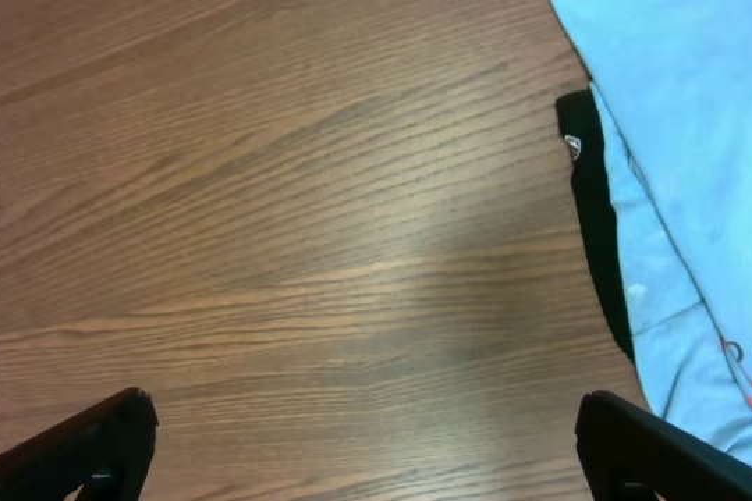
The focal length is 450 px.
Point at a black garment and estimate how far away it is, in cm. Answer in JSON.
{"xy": [574, 105], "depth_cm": 29.0}
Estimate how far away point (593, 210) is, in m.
0.298
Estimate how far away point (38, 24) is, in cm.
38.1
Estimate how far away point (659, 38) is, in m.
0.274
